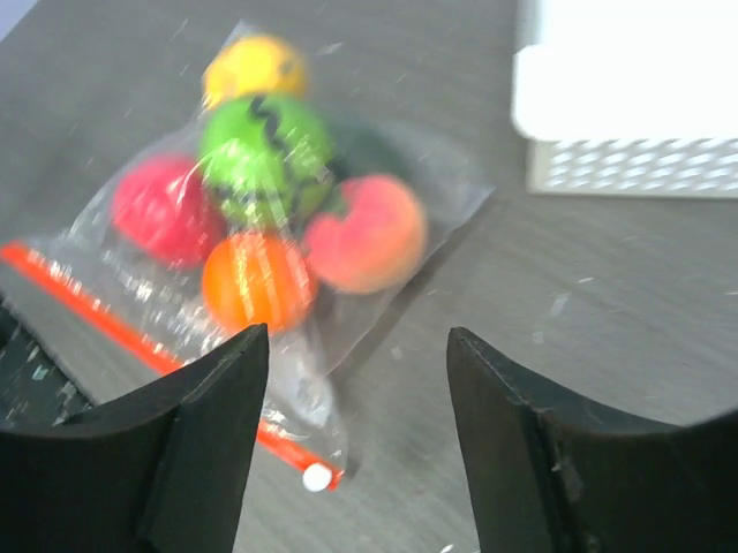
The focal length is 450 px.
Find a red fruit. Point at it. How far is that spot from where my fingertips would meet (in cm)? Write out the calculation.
Where the fingertips would meet: pixel (356, 336), depth ≈ 14.9 cm
Red fruit: pixel (163, 210), depth ≈ 30.1 cm
Ahead = object depth − fingertip depth = 30.1 − 14.9 = 15.2 cm
Right of the fingertips ≈ -13.1 cm
Down from the fingertips ≈ -6.6 cm
Straight-line distance = √(ahead² + right² + down²) = √(15.2² + (-13.1)² + (-6.6)²) = 21.1 cm
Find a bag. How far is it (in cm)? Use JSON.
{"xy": [283, 213], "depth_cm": 27.6}
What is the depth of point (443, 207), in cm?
34.9
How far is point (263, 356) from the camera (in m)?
0.144
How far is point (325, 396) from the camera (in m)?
0.319
